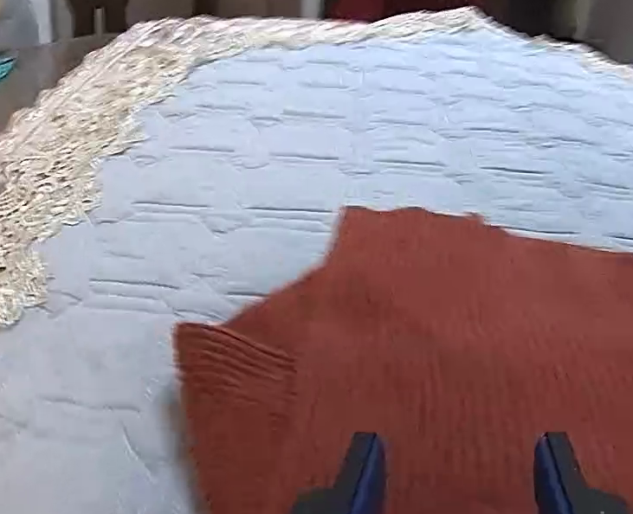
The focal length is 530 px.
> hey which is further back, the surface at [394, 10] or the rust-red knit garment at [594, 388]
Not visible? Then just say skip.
the surface at [394, 10]
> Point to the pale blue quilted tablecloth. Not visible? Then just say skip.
[377, 128]
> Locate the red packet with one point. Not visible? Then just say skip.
skip
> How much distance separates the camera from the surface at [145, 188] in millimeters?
~280 mm
